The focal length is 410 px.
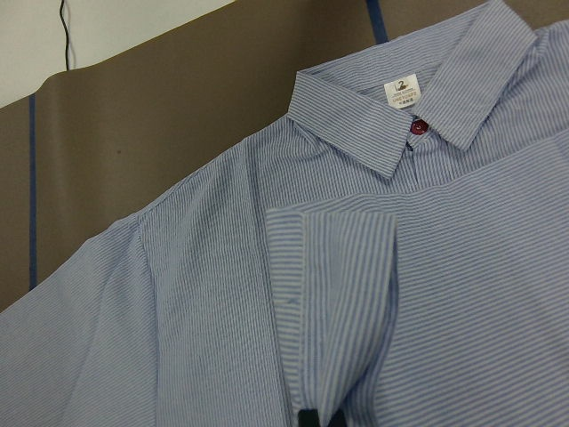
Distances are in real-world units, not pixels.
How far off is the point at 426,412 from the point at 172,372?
0.681 feet

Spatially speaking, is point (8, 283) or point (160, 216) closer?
point (160, 216)

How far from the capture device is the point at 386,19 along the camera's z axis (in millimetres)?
351

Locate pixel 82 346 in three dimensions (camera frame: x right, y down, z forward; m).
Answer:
(-0.194, 0.128, 0.392)

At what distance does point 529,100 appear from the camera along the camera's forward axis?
296 millimetres

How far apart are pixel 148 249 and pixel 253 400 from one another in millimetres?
167

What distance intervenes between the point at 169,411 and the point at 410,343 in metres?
0.21

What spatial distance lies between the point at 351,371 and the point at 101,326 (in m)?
0.31

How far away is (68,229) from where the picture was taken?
1.408ft

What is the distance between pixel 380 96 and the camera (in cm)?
33.6

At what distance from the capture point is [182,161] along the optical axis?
0.40 m

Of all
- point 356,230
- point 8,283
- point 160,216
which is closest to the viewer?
point 356,230

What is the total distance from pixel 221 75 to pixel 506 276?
0.30 metres

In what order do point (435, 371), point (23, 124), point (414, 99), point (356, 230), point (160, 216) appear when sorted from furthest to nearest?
1. point (23, 124)
2. point (160, 216)
3. point (414, 99)
4. point (435, 371)
5. point (356, 230)

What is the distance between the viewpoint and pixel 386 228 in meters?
0.17

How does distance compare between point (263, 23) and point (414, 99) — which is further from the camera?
point (263, 23)

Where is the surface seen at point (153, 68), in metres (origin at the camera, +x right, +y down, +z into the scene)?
(-0.139, -0.152, 0.432)

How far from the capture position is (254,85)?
0.38 m

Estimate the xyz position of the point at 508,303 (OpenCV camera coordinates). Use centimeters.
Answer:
(14.8, 6.1, 27.3)

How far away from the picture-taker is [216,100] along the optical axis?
395 millimetres

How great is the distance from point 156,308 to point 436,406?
0.798 feet

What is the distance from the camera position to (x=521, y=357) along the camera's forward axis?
0.860 feet

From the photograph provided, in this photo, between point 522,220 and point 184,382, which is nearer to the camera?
point 522,220
